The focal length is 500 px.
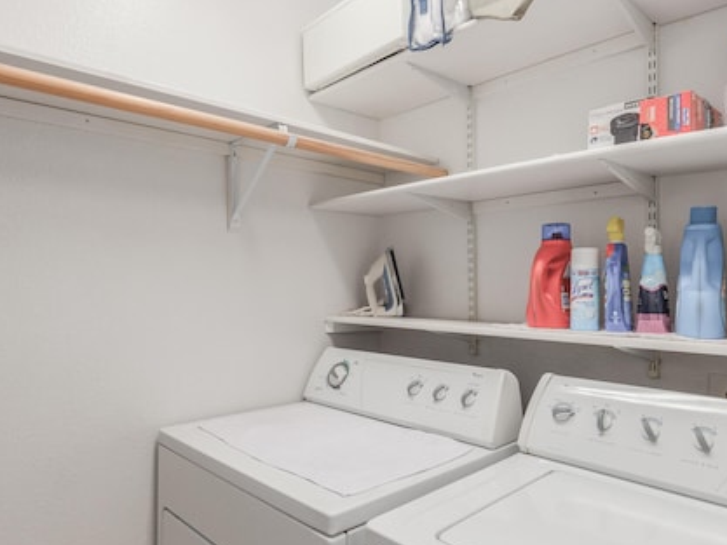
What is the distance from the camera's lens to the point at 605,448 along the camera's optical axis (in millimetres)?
1183

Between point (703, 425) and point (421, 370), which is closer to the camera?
point (703, 425)

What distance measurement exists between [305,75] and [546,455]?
1.63m

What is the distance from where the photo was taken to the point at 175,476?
1472 mm

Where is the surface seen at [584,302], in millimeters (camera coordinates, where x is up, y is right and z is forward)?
(-84, 612, 1393)

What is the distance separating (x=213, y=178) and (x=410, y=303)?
36.8 inches

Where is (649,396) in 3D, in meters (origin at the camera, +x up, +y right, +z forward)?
(-0.29, 0.68, 1.19)

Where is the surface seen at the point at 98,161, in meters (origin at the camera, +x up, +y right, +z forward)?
(0.34, -0.81, 1.52)

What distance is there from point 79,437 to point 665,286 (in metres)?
1.67

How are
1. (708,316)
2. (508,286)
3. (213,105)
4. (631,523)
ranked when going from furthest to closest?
1. (508,286)
2. (213,105)
3. (708,316)
4. (631,523)

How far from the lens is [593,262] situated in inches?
55.2

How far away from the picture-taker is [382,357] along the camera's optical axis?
1.77 metres

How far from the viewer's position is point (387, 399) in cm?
166

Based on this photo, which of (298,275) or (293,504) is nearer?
(293,504)

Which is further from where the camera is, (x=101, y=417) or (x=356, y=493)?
(x=101, y=417)

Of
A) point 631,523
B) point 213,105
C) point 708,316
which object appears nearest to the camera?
point 631,523

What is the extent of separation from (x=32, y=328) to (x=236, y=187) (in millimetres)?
766

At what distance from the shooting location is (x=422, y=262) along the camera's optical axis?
6.81 feet

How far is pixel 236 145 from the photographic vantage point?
1771 millimetres

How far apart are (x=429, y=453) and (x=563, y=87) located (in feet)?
3.97

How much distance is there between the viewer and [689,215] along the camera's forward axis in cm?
134

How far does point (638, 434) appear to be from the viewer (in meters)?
1.15

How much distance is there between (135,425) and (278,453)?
21.1 inches
